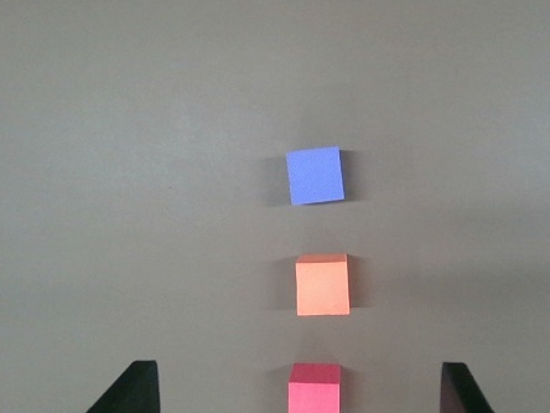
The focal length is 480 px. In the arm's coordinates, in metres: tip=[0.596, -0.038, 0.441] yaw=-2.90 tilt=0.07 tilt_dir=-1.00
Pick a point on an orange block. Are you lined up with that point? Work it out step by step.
Orange block: pixel (321, 274)
Going straight down, the gripper lands at: (330, 248)
Gap right in the image ≈ -0.009 m
Gap up in the image ≈ -0.023 m
Image right, in the arm's axes = (cos(yaw), sin(yaw)) = (cos(-2.90), sin(-2.90)) = (-0.971, -0.239)
Image up, in the arm's axes = (-sin(yaw), cos(yaw)) = (0.239, -0.971)
Move = gap right × image right + gap up × image up = -0.009 × (-0.971, -0.239) + (-0.023) × (0.239, -0.971) = (0.003, 0.024) m
Target = tip + move = (0.596, -0.038) + (0.003, 0.024) = (0.599, -0.014) m
Distance to move = √(0.003² + 0.024²) = 0.024 m
Lined up (within 0.02 m)? 0.024 ≥ 0.02, so no
